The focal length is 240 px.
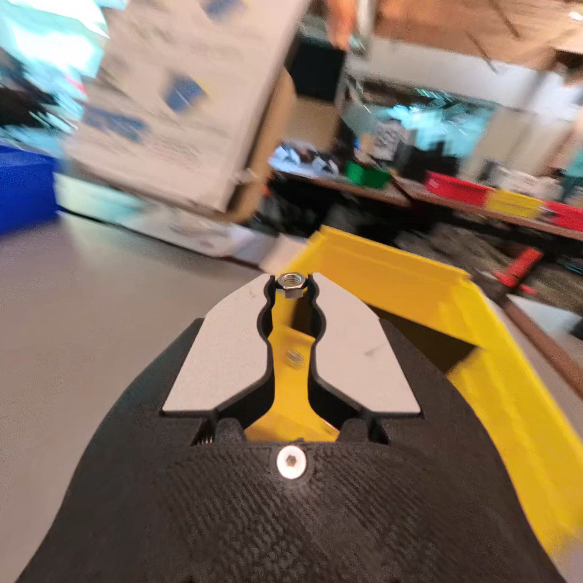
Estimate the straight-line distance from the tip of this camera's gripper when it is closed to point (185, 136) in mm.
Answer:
337

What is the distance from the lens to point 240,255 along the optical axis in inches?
18.40

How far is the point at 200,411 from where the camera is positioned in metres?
0.063

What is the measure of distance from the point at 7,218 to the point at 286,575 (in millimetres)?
546

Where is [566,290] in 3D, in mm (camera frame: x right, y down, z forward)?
(3393, -17, 3022)

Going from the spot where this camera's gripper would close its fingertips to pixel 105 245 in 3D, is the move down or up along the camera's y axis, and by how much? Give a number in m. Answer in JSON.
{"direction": "up", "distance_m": 0.066}

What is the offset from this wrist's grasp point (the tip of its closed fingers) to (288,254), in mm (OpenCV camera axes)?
(-6, -70, 370)

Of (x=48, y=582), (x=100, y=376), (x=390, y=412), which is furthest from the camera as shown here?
(x=100, y=376)

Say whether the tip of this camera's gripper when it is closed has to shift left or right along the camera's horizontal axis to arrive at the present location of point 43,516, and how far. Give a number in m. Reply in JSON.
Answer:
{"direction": "left", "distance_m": 0.144}

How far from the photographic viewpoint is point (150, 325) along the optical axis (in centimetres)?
27.7

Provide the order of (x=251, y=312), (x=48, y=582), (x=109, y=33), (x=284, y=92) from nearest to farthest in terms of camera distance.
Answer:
(x=48, y=582)
(x=251, y=312)
(x=284, y=92)
(x=109, y=33)

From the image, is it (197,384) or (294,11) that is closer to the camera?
(197,384)

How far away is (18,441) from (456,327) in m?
0.412

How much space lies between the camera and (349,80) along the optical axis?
492.5 cm

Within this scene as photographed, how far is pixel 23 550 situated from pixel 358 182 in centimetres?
181.8

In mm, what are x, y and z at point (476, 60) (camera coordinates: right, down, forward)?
(3585, -4474, 4739)

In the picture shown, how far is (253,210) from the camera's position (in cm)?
35.5

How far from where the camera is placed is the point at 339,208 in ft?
6.634

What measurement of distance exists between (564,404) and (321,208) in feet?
6.086

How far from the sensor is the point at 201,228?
0.506 m

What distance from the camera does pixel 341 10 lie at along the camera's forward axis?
3977 millimetres

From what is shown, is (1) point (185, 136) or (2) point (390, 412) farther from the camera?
(1) point (185, 136)

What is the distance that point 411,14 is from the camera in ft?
14.392

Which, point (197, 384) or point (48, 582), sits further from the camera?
point (197, 384)

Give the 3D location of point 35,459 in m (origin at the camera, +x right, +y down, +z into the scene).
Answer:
(-0.168, 0.110, 0.161)

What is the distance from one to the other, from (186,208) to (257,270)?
0.479ft

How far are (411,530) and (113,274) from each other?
40.6cm
